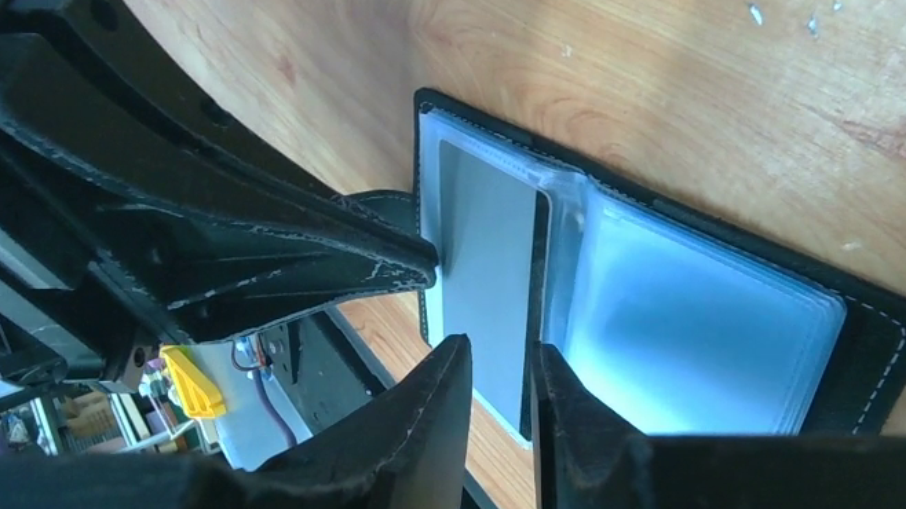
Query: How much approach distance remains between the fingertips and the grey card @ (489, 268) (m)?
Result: About 0.036 metres along the axis.
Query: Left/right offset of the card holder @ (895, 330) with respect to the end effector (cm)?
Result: Roughly 7.0 centimetres right for the card holder @ (895, 330).
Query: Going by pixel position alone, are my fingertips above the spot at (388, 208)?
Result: No.
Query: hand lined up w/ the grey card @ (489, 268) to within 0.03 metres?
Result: Yes
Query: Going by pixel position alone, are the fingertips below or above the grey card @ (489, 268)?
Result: In the photo, the fingertips are below the grey card @ (489, 268).
